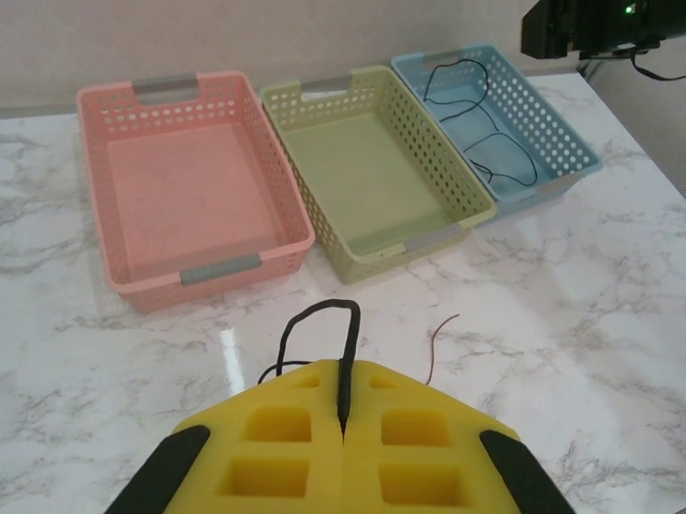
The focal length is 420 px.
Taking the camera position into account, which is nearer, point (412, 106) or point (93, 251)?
point (93, 251)

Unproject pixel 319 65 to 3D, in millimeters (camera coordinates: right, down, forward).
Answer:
(-35, -317, 692)

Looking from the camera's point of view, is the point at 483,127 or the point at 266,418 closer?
the point at 266,418

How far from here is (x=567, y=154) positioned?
0.641 metres

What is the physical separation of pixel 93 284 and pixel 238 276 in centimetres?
17.0

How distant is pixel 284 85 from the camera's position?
1.860 ft

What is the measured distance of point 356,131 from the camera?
2.159 feet

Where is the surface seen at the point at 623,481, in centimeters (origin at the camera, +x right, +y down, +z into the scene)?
(31.2, 24.9, 45.8)

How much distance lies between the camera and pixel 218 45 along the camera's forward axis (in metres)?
0.605

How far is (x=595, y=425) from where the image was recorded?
0.484m

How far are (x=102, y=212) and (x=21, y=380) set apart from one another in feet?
0.604

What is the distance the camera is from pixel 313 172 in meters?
0.600

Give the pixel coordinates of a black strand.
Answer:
[345,353]

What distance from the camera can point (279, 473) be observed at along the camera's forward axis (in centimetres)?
6.1

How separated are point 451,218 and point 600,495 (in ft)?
1.202

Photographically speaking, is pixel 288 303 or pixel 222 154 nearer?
pixel 288 303

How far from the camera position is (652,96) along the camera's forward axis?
0.797 m
